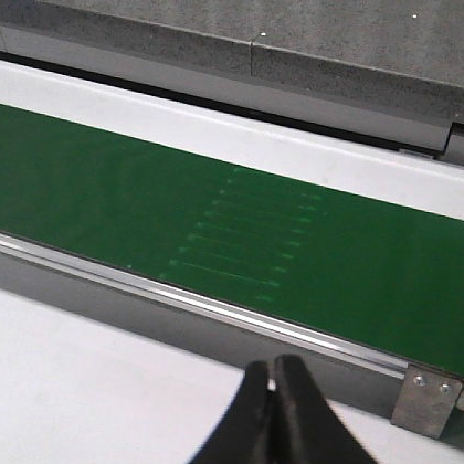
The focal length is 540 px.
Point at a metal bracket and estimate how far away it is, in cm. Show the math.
Location: (429, 394)
Opposite edges: (400, 392), (452, 410)
Size in the image = sqrt((452 - 400)^2 + (410 - 392)^2) = 55 px
Physical size ≈ 3.3 cm
Depth = focal length * physical size / size in the image = 540 * 3.3 / 55 = 32.4 cm
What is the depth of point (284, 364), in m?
0.110
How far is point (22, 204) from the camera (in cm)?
41.6
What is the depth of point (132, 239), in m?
0.397
